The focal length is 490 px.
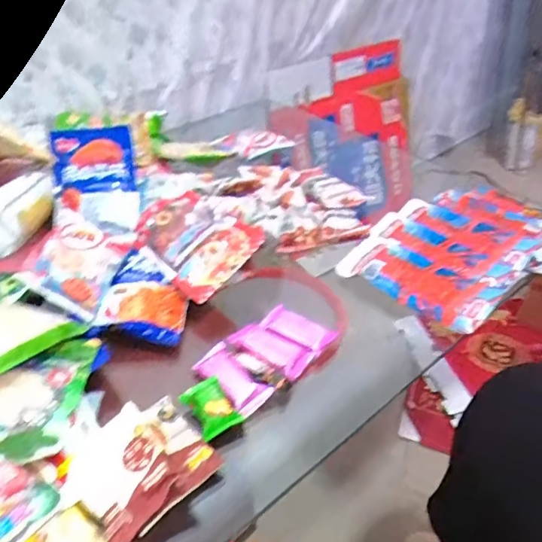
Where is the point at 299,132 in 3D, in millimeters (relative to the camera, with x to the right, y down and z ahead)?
(74, -363, 1295)

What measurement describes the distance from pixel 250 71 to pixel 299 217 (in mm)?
551

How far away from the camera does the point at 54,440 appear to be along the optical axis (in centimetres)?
46.9

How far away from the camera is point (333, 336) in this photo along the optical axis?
57.7cm

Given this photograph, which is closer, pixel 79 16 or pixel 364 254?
pixel 364 254

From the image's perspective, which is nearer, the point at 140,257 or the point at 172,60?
the point at 140,257

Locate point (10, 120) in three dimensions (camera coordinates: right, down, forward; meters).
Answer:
(-0.474, -0.273, 0.896)

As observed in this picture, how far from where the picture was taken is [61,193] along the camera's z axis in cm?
69.3

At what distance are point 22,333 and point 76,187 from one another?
0.273 m

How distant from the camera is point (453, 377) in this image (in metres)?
1.067

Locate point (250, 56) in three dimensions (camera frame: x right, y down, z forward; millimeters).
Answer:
(-47, -487, 1121)

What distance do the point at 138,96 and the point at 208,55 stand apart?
0.175 m

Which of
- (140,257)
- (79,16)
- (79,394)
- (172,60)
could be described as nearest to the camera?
(79,394)

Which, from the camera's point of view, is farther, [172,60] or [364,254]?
[172,60]

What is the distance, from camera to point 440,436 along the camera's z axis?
97.7cm

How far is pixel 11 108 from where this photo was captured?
0.887 meters

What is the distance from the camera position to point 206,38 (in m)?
1.048

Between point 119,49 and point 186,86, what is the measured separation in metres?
0.161

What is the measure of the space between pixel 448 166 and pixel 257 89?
1.174m

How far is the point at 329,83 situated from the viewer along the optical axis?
1314mm

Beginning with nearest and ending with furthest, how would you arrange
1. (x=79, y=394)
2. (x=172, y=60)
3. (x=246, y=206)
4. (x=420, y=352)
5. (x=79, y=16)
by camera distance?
1. (x=79, y=394)
2. (x=246, y=206)
3. (x=79, y=16)
4. (x=172, y=60)
5. (x=420, y=352)

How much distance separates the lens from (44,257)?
632 mm

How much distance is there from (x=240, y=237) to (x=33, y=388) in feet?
0.994
